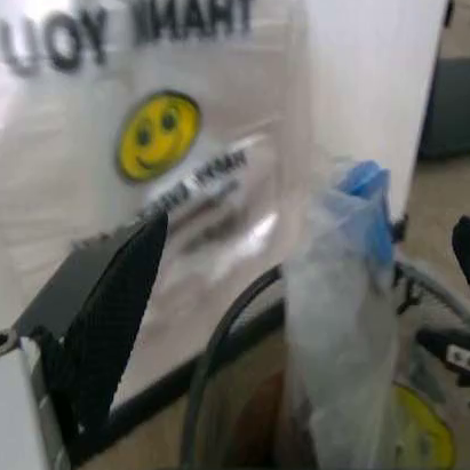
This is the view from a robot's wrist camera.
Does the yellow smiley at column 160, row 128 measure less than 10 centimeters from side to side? yes
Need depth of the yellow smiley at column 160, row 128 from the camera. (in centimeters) 38.7 centimeters
